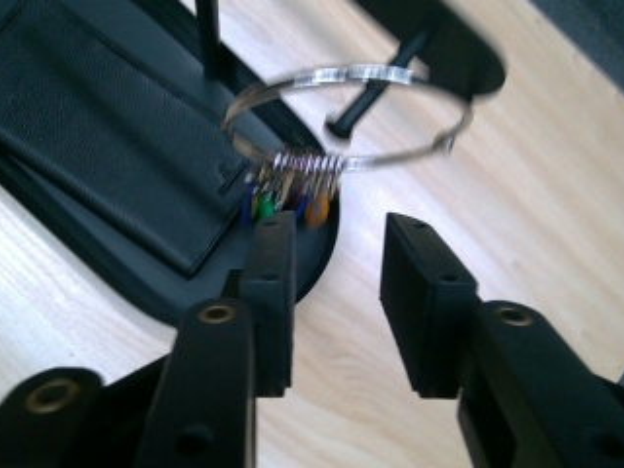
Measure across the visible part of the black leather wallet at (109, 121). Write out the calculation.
Real size ≈ 9.3 cm
Edges: (62, 186), (147, 70)
Apparent size = √((147 − 62)² + (186 − 70)²) = 144 px
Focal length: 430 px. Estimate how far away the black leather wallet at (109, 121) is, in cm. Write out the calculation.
Depth = focal length × real size / apparent size = 430 × 9.3 / 144 = 27.8 cm
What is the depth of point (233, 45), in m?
0.300
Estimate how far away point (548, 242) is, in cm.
32.3
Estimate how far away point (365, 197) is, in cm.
30.4
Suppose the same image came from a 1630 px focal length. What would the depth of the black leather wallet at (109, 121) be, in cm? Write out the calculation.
Depth = focal length × real size / apparent size = 1630 × 9.3 / 144 = 105.3 cm
